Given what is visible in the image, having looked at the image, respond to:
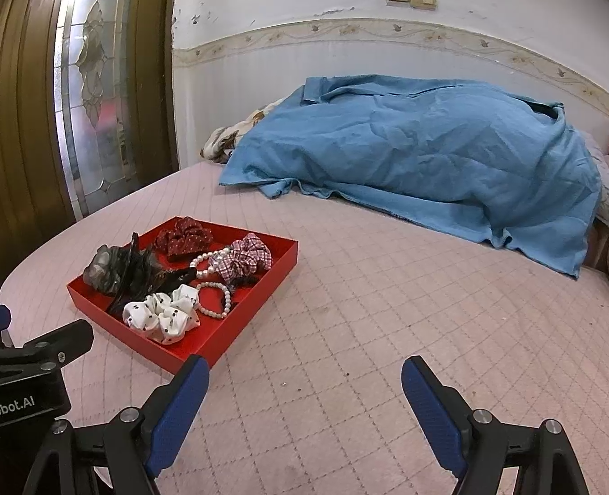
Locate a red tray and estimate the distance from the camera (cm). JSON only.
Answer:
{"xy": [257, 301], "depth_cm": 30.0}

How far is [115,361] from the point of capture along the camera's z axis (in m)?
0.219

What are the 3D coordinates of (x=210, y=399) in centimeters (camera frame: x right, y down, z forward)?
(-8.1, 12.6, 20.0)

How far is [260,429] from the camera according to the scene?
7.04 inches

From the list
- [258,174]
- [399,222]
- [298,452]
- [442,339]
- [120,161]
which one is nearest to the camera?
[298,452]

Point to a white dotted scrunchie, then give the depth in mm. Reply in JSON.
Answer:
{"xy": [160, 315], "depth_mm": 246}

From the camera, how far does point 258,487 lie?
0.136 meters

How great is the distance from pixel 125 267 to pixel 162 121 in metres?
1.120

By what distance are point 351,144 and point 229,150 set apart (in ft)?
1.337

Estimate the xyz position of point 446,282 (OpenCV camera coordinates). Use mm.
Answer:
(211, 46, 372)

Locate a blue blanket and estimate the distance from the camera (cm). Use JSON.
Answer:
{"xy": [423, 160], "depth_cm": 55.4}

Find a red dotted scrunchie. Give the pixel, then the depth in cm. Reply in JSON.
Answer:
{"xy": [183, 236], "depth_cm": 40.9}

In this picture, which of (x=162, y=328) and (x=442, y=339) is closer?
(x=162, y=328)

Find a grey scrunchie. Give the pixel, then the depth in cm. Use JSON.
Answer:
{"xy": [104, 267], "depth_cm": 27.9}

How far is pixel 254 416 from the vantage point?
0.189 meters

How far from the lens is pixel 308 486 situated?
138 mm

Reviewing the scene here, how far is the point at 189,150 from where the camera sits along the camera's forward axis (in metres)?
1.261

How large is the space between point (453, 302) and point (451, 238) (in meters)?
0.216

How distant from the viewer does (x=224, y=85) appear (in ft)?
3.446

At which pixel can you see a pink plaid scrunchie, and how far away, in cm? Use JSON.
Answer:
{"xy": [248, 251], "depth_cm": 36.0}

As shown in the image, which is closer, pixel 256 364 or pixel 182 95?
pixel 256 364

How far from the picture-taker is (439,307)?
32.2 centimetres

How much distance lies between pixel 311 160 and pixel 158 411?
65.2 centimetres
